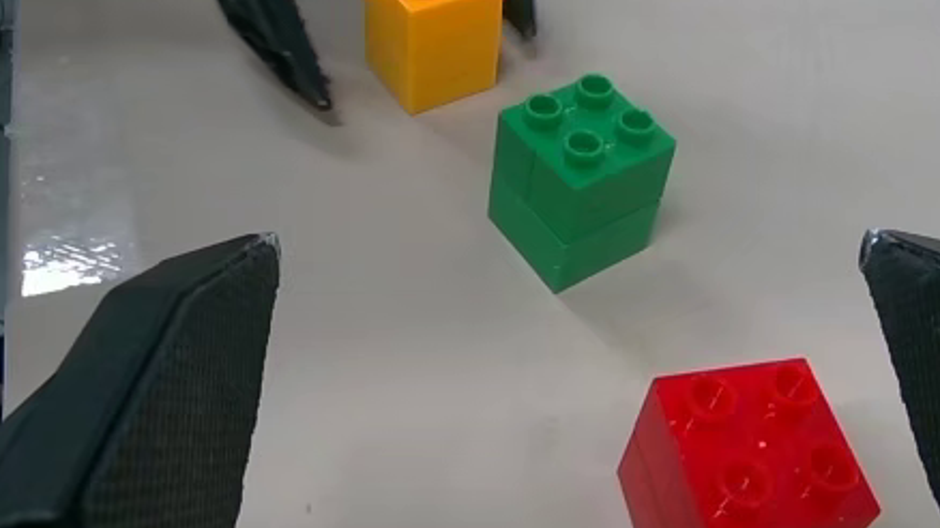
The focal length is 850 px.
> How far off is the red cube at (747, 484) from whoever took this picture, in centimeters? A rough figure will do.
Maybe 14 centimeters.
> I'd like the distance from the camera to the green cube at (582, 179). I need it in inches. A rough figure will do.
Its depth is about 7 inches.
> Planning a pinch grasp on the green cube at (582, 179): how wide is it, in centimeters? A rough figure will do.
Somewhere near 5 centimeters.
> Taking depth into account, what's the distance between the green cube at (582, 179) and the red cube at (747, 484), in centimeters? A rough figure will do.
It comes to 7 centimeters.
